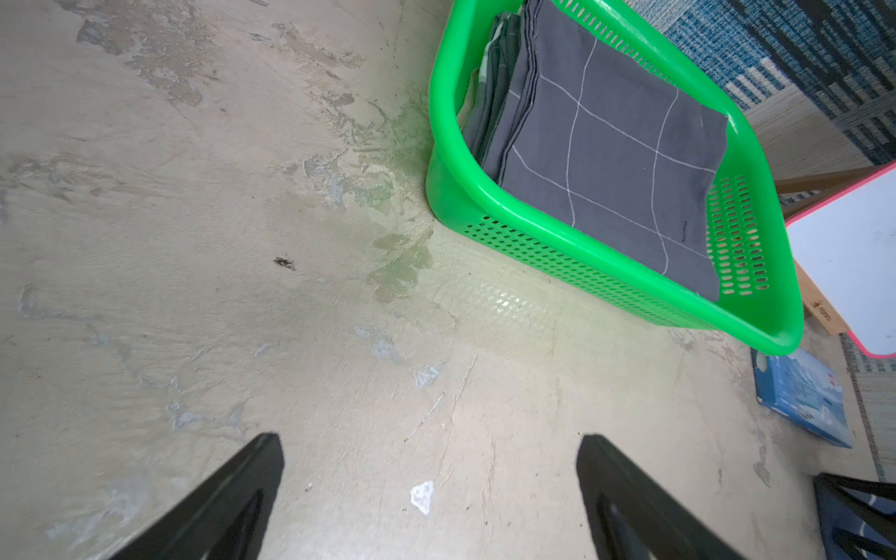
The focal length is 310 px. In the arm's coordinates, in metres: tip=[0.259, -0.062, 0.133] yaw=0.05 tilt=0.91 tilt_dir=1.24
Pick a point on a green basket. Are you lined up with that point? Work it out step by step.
Green basket: at (757, 310)
Going straight down, the gripper lands at: (355, 423)
Offset right in the image: about 0.350 m
Offset up in the image: about 0.084 m
Image right, in the arm's axes = (cos(yaw), sin(yaw)) = (cos(0.05), sin(0.05)) = (0.999, 0.050)
Image up, in the arm's axes = (-sin(yaw), cos(yaw)) = (-0.050, 0.999)
Move = offset right * image right + offset up * image up = 0.350 * (0.999, 0.050) + 0.084 * (-0.050, 0.999) = (0.345, 0.101) m
Goal = tip + move = (0.259, -0.062) + (0.345, 0.101) = (0.604, 0.039) m
Distance to move = sqrt(0.345^2 + 0.101^2) = 0.359 m
Lined up (within 0.02 m)? 0.359 >= 0.02, so no
